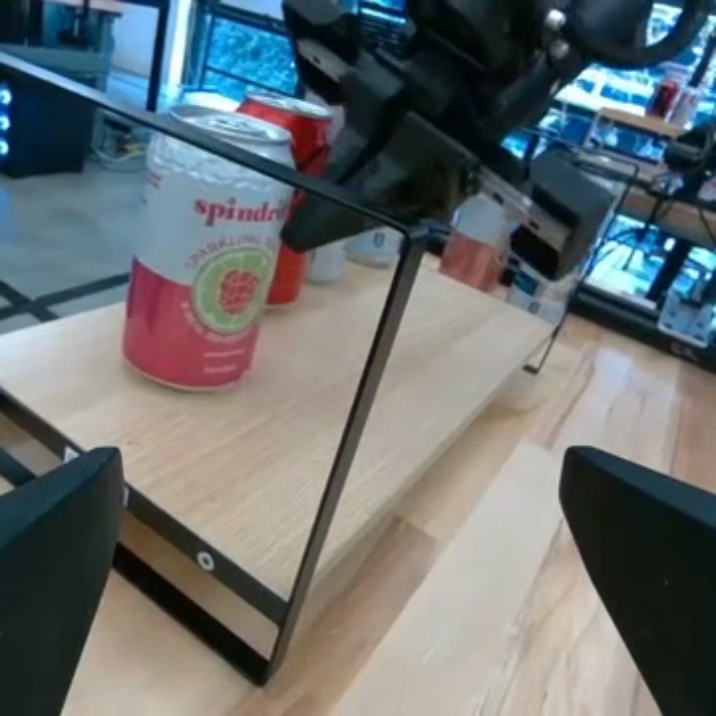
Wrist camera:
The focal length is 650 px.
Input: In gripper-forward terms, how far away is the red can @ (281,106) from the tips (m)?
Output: Close to 0.288 m.
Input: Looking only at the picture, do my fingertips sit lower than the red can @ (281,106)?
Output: Yes.
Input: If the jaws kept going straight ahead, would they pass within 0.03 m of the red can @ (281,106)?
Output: No.
